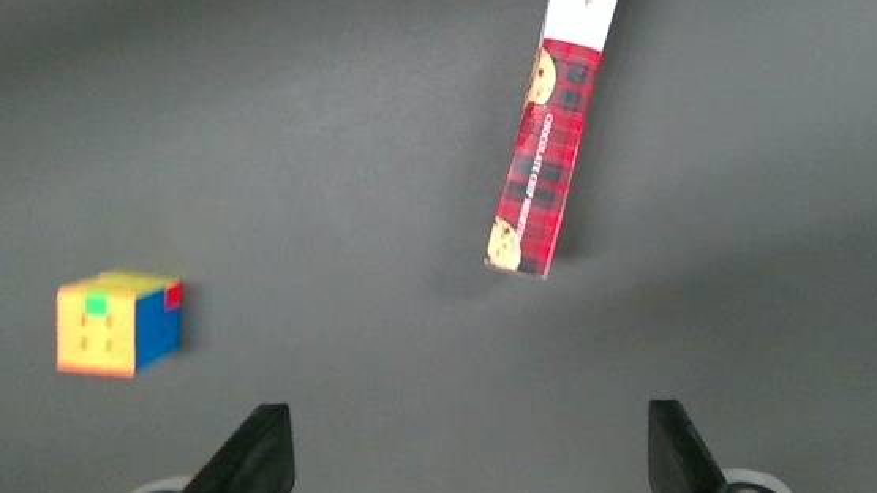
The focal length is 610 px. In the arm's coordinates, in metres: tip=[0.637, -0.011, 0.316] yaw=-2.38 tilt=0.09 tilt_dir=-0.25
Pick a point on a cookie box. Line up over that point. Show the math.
Cookie box: pixel (561, 89)
Going straight down, the gripper lands at: (506, 260)
Gap right in the picture ~ 0.035 m
Gap up in the picture ~ 0.105 m
Picture right, in the arm's axes = (cos(yaw), sin(yaw)) = (cos(-2.38), sin(-2.38)) = (-0.724, -0.690)
Picture up, in the arm's axes = (-sin(yaw), cos(yaw)) = (0.690, -0.724)
Move = gap right * picture right + gap up * picture up = 0.035 * (-0.724, -0.690) + 0.105 * (0.690, -0.724) = (0.047, -0.100) m
Goal = tip + move = (0.637, -0.011) + (0.047, -0.100) = (0.684, -0.111) m
Distance to move = sqrt(0.047**2 + (-0.100)**2) = 0.110 m
Lined up already (within 0.02 m)? 0.110 >= 0.02, so no
